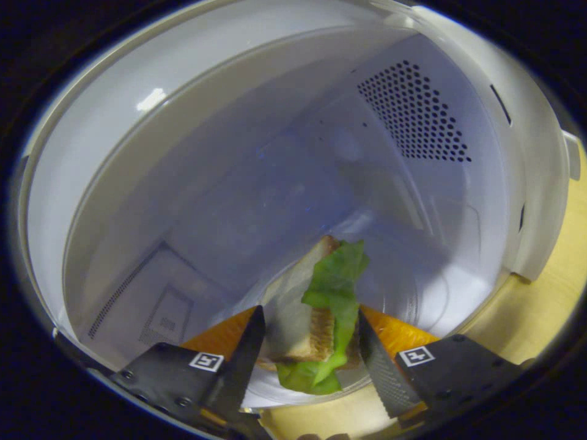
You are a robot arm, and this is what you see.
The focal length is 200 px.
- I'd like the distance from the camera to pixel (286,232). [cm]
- 31.6 centimetres.
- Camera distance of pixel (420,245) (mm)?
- 158 millimetres.
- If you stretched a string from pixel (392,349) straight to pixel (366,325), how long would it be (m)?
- 0.034 metres.
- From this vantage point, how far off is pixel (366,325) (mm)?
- 94 millimetres.
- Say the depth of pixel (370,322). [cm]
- 9.2 centimetres.
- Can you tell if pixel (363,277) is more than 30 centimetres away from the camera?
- Nope.
